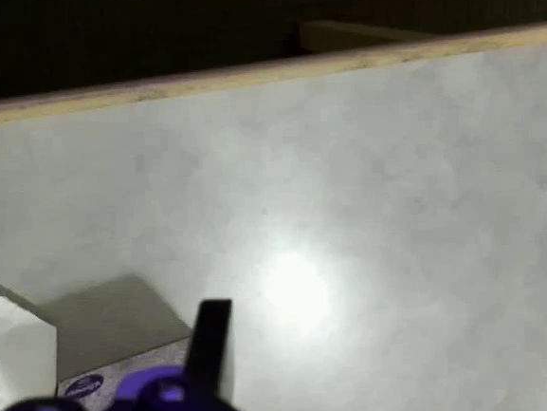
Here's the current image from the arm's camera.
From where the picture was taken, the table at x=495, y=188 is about 56 centimeters away.
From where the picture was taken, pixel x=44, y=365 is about 52 centimeters away.
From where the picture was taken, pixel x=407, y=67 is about 51 centimeters away.
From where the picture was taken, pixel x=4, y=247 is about 50 centimeters away.
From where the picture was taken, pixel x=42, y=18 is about 120 centimeters away.
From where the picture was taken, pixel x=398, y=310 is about 58 centimeters away.
